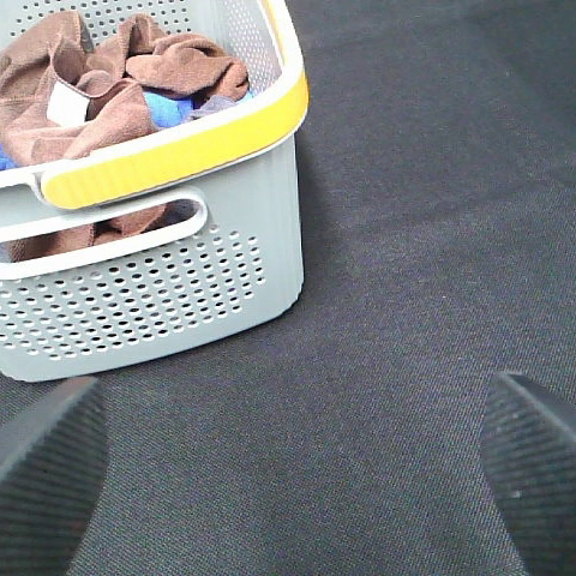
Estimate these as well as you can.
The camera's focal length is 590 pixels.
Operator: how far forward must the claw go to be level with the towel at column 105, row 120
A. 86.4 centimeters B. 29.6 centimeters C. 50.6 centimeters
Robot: B.
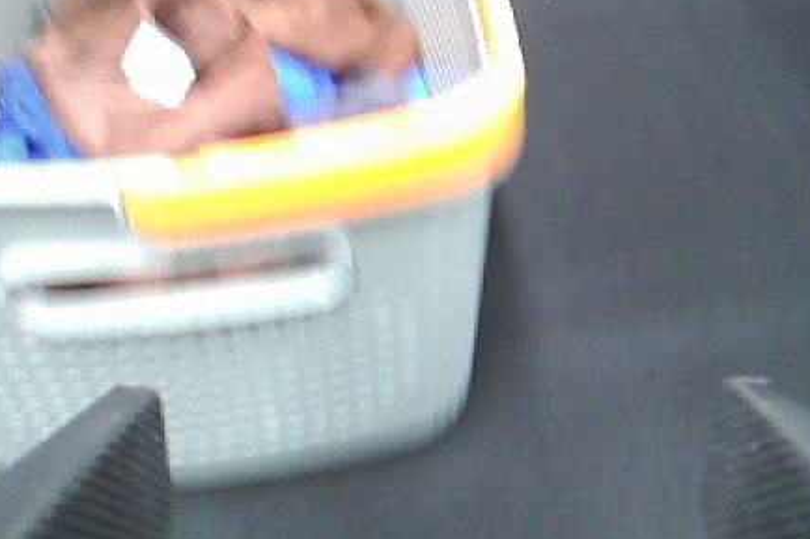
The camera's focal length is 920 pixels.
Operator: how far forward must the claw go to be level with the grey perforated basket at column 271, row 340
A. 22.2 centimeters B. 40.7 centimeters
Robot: A.
